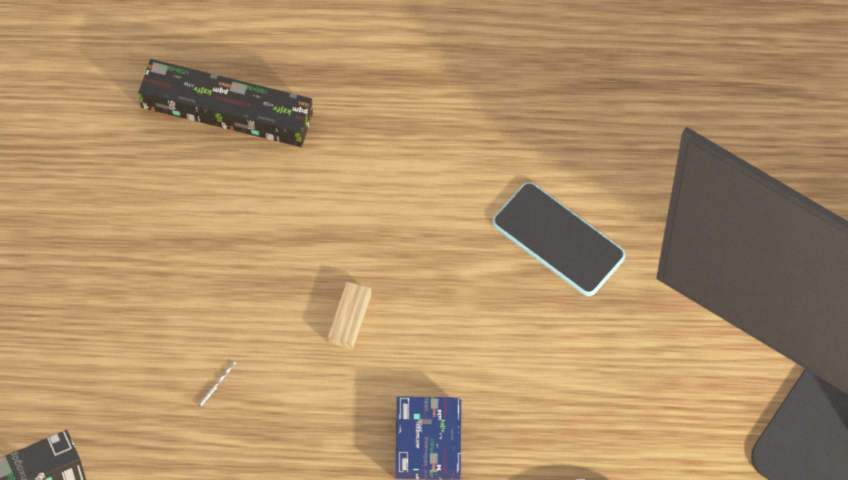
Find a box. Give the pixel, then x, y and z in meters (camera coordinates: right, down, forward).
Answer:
(428,438), at (0.005, 0.214, 3.230)

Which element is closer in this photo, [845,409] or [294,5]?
[845,409]

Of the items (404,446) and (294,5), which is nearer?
(404,446)

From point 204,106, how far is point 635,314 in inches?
21.22

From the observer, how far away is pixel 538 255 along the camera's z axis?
131.67 inches

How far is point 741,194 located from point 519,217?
491 mm

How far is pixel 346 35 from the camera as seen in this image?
3469 millimetres

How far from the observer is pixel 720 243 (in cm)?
303.4

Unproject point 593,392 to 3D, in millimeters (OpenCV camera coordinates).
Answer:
(185, 167, 3285)

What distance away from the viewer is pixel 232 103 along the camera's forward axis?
338.9 centimetres

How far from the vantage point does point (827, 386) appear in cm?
327.8

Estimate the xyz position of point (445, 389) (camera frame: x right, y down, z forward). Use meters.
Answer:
(0.024, 0.164, 3.286)

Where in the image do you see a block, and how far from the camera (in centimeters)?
(349, 315), 330.3 centimeters

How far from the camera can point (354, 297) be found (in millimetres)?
3312

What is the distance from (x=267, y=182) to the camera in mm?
3391

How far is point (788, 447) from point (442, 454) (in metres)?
0.375

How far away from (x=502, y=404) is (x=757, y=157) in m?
0.420

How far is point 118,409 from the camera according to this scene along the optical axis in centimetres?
327.5
